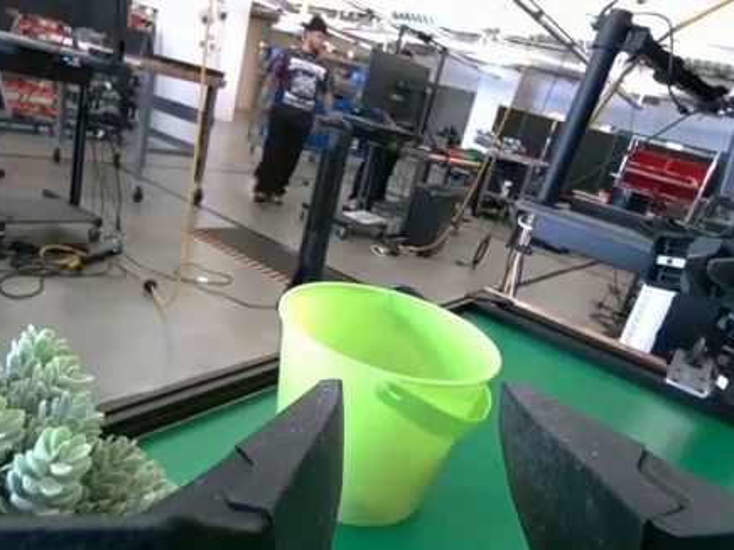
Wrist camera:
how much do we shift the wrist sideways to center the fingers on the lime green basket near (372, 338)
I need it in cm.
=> 1.3 cm left
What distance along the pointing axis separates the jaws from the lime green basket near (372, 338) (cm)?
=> approximately 29.9 cm
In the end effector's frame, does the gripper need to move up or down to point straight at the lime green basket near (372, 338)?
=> down
